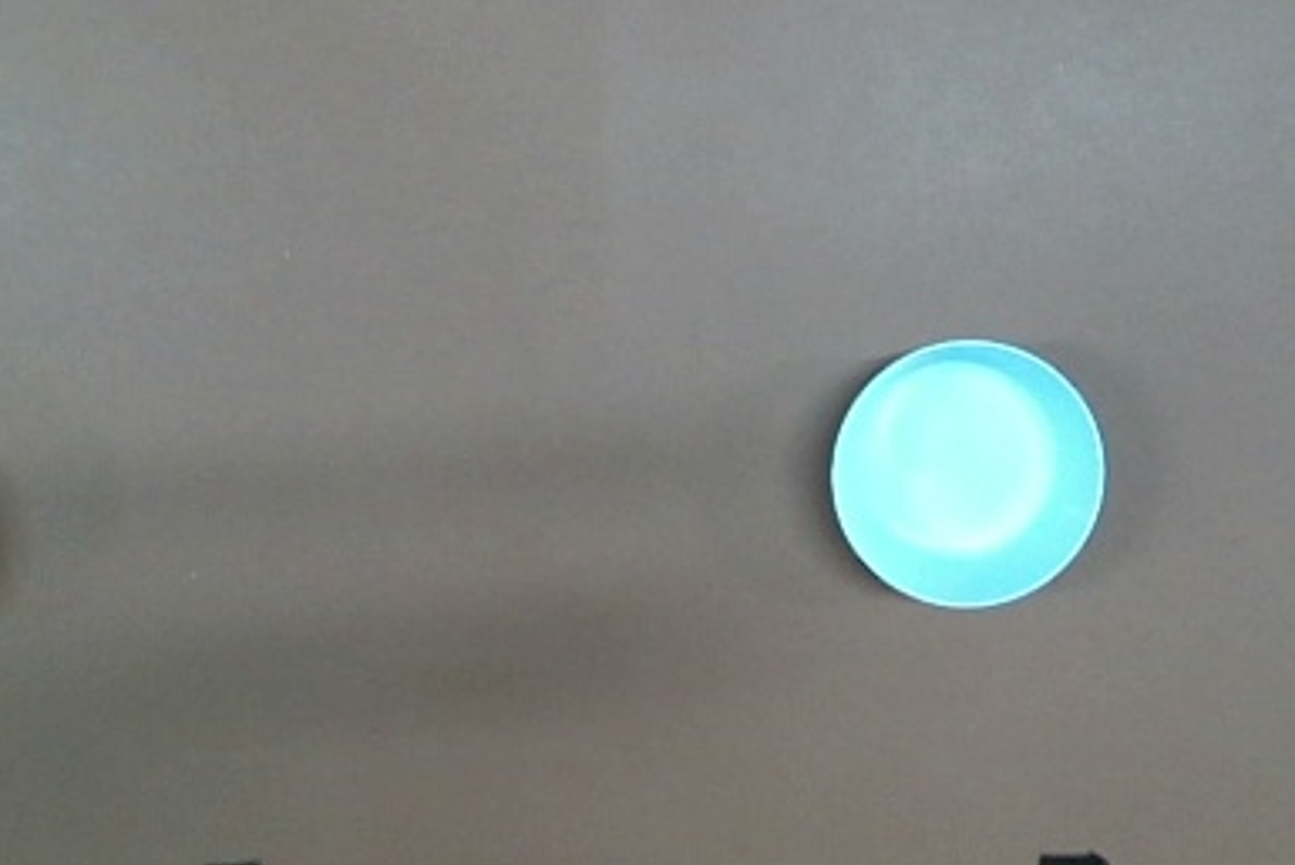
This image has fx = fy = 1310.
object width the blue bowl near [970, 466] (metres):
0.12
